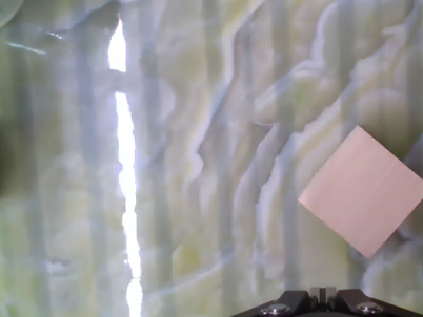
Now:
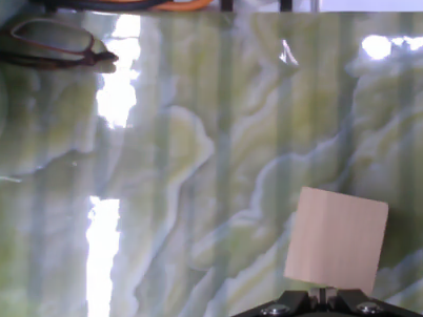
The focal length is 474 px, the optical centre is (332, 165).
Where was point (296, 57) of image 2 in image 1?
out of view
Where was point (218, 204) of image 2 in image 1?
[277, 55]
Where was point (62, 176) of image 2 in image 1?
[104, 32]
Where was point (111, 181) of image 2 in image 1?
[158, 34]
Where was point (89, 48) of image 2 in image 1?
out of view
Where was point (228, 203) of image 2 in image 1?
[288, 53]
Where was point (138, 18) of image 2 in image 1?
out of view
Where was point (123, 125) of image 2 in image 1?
out of view
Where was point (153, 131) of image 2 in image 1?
out of view
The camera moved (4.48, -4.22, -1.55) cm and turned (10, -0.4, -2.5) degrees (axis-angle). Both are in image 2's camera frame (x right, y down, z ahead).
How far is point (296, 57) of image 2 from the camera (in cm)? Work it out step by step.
Match in image 1: out of view, so can't triangulate
Depth ≈ 31.3 cm
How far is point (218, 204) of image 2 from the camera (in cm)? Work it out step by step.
Match in image 1: (277, 55)
Lens distortion: small
Corrected for the turn = (277, 55) rotated by (-10, 0.4, 2.5) degrees = (285, 137)
Parallax in x = 285 − 218 = 67 px
Pixels from centre = 285 − 332 = -47 px
Depth = (focal length × move right − pixels from centre × move ahead) / parallax = (474 × 4.48 − (-47) × (-1.55)) / 67 = (2123.52 − 72.85) / 67 = 2050.67 / 67 = 30.6 cm
